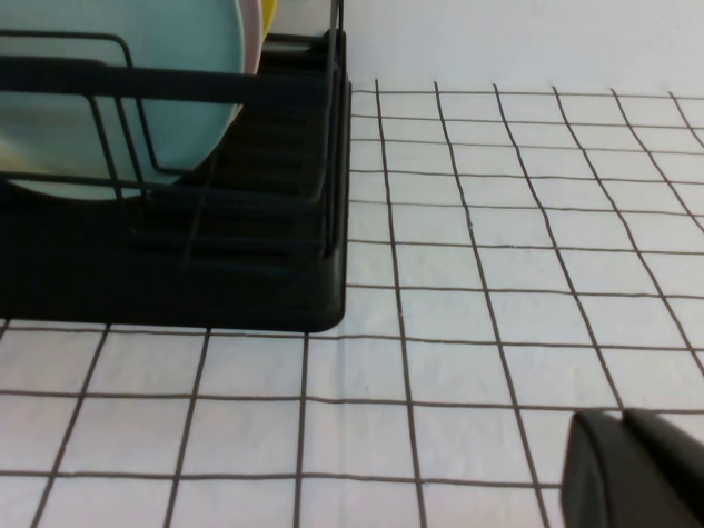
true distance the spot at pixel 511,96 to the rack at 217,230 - 0.326 m
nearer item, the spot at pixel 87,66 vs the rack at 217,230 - the spot at pixel 87,66
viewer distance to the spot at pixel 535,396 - 0.343 m
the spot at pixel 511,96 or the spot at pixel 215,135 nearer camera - the spot at pixel 215,135
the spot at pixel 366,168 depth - 0.490 m
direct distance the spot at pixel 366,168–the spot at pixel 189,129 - 0.151 m
